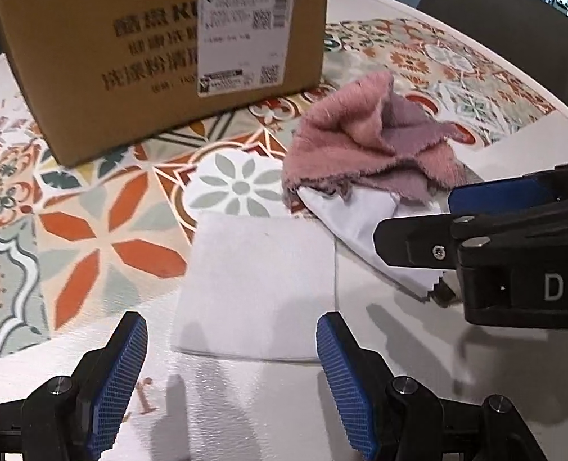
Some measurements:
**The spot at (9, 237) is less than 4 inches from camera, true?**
no

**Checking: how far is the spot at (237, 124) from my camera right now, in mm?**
253 millimetres

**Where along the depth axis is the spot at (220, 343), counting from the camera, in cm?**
15.1 centimetres

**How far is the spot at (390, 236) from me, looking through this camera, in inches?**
4.8 inches

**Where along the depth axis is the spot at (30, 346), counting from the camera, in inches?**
5.4 inches

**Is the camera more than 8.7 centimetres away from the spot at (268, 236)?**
yes

